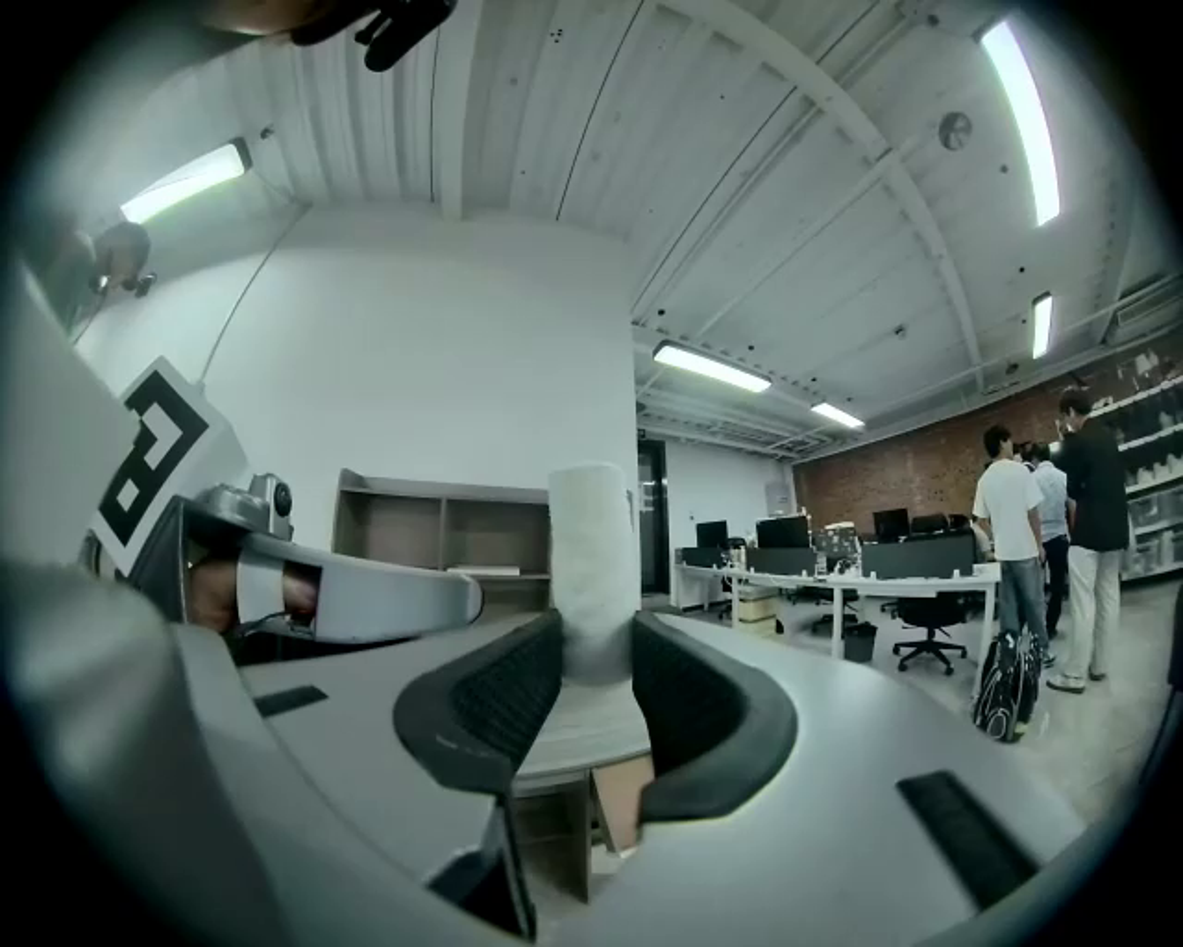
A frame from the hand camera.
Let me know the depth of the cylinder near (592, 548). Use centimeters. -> 10.2 cm
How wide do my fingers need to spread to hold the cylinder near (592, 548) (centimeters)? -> 3.4 cm
